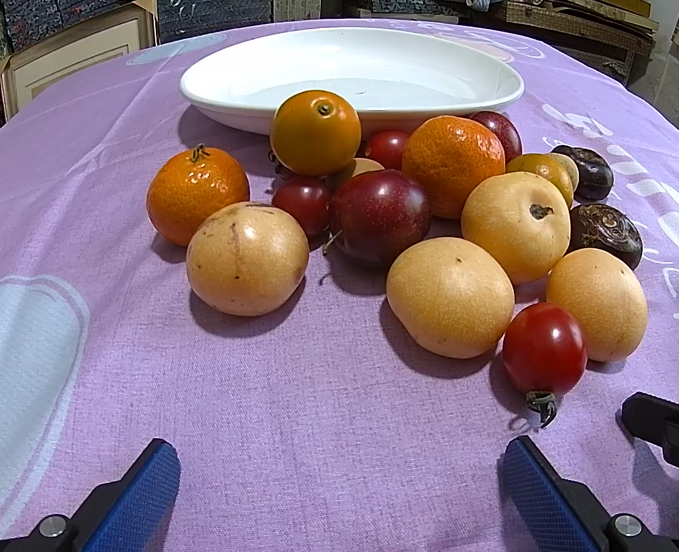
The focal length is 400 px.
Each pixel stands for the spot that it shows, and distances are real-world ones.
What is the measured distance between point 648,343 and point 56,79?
159.5 centimetres

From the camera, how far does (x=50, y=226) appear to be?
0.200m

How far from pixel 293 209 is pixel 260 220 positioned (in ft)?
0.114

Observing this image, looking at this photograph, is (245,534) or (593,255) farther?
(593,255)

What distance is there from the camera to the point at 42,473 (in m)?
0.097

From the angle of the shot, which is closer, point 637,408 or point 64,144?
point 637,408

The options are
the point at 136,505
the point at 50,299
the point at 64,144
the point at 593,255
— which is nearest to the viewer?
the point at 136,505

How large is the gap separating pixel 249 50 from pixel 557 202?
12.48 inches

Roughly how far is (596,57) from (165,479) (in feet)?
5.835

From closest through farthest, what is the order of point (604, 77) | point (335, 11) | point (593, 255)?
point (593, 255) < point (604, 77) < point (335, 11)

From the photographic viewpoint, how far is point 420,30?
55.5cm

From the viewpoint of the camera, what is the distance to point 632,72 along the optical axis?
1.264 metres

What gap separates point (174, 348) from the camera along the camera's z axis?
137 millimetres

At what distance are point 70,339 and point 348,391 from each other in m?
0.119

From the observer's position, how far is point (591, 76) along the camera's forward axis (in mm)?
469

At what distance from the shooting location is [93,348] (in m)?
0.137

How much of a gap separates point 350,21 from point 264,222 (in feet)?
2.061

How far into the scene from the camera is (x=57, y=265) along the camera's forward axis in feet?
0.569

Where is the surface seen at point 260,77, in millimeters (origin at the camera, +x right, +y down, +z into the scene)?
(-68, -177, 317)

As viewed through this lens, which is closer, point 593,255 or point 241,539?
point 241,539

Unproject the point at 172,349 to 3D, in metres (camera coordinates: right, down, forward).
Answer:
(-0.062, 0.026, 0.137)

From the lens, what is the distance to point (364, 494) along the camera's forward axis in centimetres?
10.1

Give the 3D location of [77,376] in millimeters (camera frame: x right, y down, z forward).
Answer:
(-103, 36, 127)
